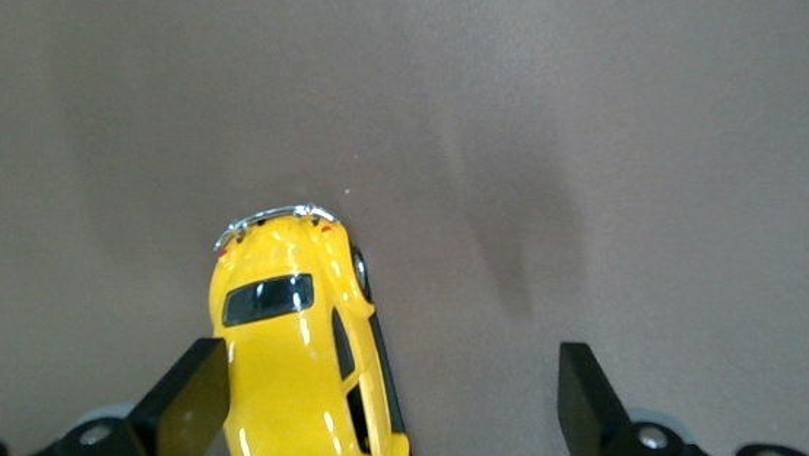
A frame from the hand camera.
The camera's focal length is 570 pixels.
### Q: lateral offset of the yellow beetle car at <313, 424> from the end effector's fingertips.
Roughly 2.1 cm to the left.

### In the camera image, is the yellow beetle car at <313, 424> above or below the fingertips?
In the camera image, the yellow beetle car at <313, 424> is below the fingertips.

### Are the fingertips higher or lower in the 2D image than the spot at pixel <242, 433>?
The fingertips are higher in the 2D image.

